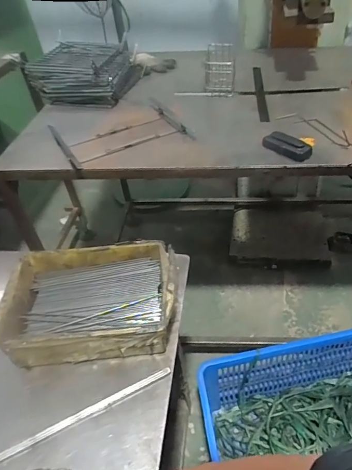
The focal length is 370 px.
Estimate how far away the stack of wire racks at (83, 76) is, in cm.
105.5
